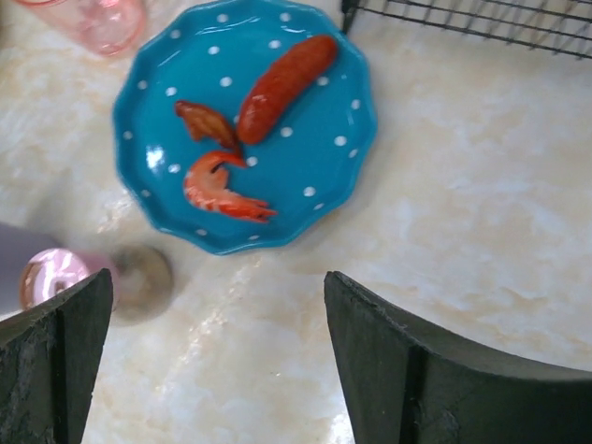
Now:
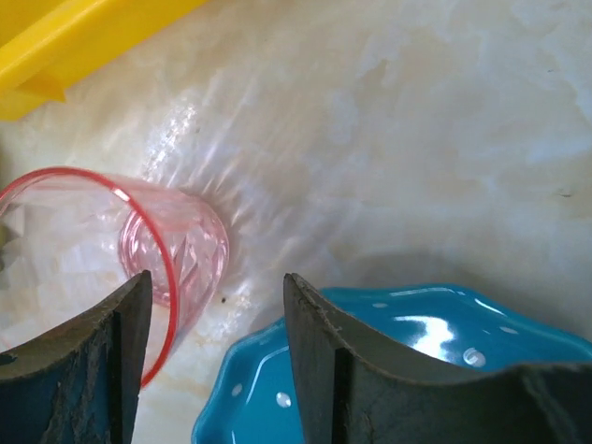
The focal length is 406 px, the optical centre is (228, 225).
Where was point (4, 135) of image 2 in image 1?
out of view
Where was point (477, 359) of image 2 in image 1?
[276, 44]
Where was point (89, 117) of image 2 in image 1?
out of view
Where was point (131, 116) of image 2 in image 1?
out of view
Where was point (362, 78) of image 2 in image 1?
out of view
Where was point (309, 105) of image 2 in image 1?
out of view
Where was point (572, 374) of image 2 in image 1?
on the gripper
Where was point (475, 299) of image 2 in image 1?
out of view
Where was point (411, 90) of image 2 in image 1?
out of view
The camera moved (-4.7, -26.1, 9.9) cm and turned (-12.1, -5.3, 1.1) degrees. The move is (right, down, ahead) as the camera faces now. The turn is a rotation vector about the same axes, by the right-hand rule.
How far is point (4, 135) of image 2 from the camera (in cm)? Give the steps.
Same point in image 1: out of view, so can't triangulate
Estimated depth ≈ 24.8 cm
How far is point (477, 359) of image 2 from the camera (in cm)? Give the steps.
Same point in image 1: (276, 44)
Lens distortion: small
Corrected for the turn = (276, 44) rotated by (12.1, 5.3, -1.1) degrees = (319, -77)
Parallax in y = -77 - 359 = -436 px
Pixels from centre = -77 - 225 = -302 px
Depth = (focal length * move down - pixels from centre * move ahead) / parallax = (406 * (-26.1) - (-302) * 9.9) / (-436) = (-10596.6 - (-2989.8)) / (-436) = -7606.8 / (-436) = 17.4 cm
